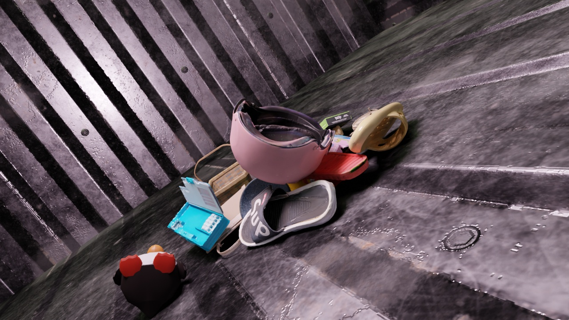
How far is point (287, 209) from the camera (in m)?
0.823
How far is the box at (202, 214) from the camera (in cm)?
106.1
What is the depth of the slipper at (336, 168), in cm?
93.2
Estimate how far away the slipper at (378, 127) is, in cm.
92.3
